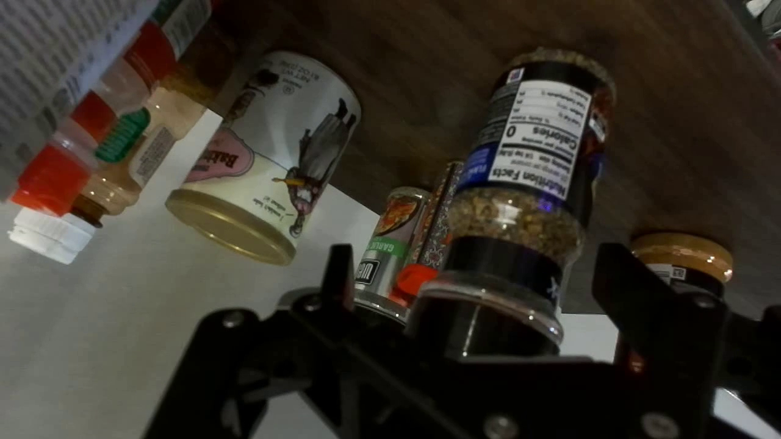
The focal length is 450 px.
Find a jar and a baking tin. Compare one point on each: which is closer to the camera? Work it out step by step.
Jar: at (683, 258), depth ≈ 25.4 cm
Baking tin: at (274, 146), depth ≈ 22.0 cm
Comparison: 22.0 < 25.4
Answer: baking tin
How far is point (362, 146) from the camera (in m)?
0.309
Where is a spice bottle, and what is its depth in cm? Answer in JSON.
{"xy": [530, 146], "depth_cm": 16.3}
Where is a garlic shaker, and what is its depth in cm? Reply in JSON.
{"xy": [390, 235], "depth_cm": 31.3}
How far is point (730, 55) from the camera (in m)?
0.158
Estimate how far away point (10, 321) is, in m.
0.347
